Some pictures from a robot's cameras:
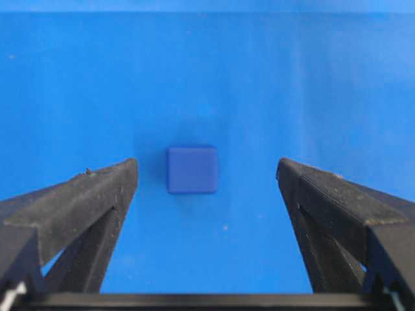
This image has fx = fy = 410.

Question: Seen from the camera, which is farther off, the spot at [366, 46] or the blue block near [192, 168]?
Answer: The spot at [366, 46]

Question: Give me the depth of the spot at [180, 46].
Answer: 0.353 metres

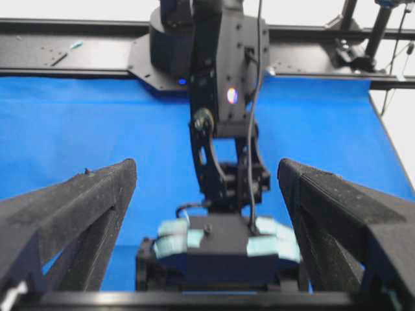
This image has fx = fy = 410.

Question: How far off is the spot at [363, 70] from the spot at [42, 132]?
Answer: 0.558 metres

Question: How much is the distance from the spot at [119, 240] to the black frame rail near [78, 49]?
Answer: 0.422 metres

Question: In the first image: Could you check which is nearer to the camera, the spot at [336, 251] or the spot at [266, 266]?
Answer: The spot at [336, 251]

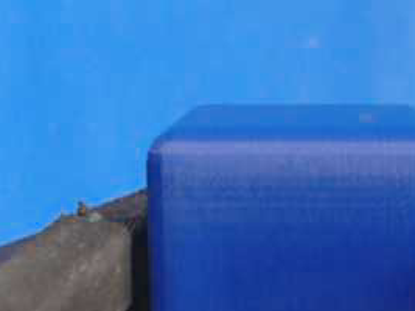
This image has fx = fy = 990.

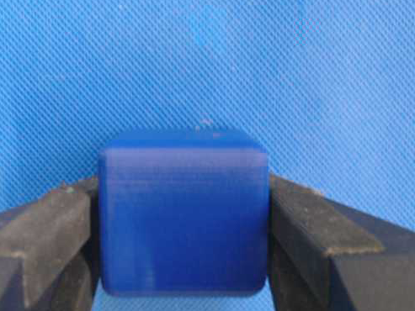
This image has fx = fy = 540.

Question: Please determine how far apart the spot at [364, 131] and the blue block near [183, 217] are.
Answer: 0.072 metres

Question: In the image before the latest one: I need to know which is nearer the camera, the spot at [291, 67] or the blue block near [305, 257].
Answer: The blue block near [305, 257]

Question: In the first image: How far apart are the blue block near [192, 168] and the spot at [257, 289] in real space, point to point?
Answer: 0.134 metres

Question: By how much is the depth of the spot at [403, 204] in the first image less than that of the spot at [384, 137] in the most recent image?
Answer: 0.068 metres

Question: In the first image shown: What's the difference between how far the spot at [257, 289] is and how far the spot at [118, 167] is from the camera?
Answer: 0.216 metres

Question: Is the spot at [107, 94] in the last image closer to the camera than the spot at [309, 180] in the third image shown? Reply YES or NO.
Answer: NO

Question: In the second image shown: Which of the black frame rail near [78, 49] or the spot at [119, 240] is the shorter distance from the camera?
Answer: The spot at [119, 240]

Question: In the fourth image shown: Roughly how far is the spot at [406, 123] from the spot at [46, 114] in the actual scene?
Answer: 0.113 metres

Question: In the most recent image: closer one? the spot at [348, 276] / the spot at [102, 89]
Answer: The spot at [348, 276]

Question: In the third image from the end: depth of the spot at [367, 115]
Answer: 0.655 metres

